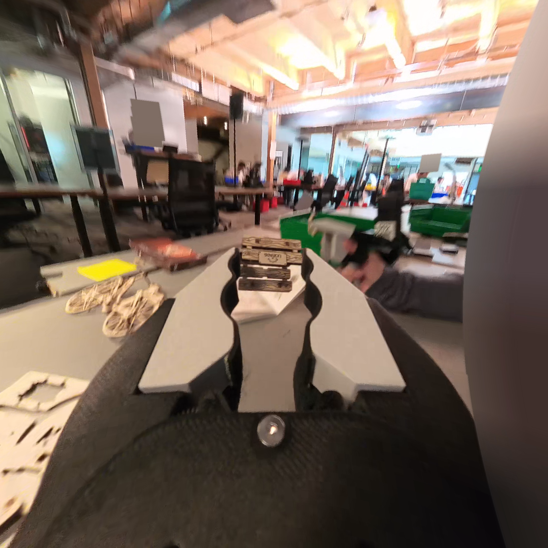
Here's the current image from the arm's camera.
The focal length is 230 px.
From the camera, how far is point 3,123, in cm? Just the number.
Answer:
407.4
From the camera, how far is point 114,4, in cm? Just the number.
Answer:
330.8
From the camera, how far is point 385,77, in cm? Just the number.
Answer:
483.1
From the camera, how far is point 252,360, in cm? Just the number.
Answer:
26.8
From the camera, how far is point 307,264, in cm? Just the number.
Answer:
12.4
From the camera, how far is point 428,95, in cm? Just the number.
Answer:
472.2
